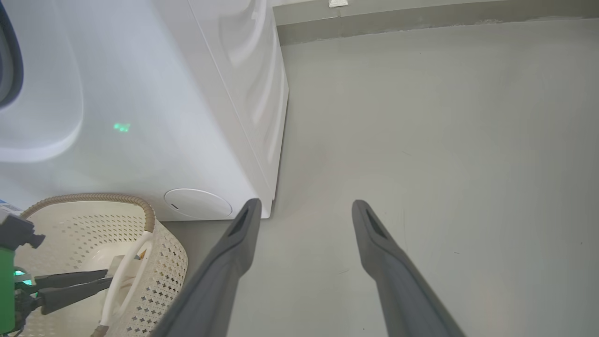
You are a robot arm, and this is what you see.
The camera's distance to point [80, 151] comes out to 28.0cm.
From where the picture was taken, point [349, 230] is about 38.2cm away.
The distance of point [80, 151] from point [132, 228] is about 17.2cm.
Of the pair point [541, 82] and point [493, 19], the one farther out is point [493, 19].
A string stretched from point [538, 103] to point [541, 82] would measure 9.4cm.
